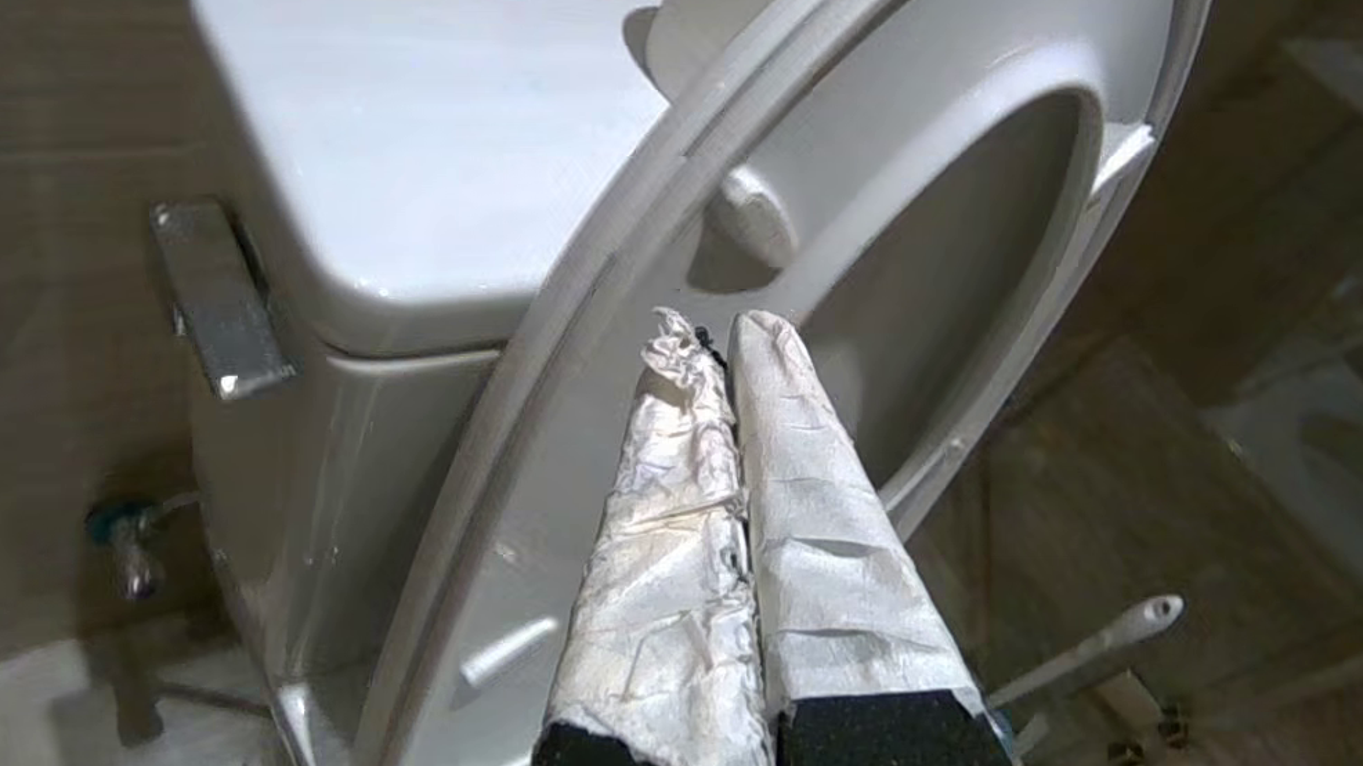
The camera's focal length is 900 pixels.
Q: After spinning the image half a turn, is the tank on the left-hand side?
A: No
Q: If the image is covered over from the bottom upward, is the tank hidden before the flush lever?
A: No
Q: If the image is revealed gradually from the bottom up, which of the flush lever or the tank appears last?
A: The tank
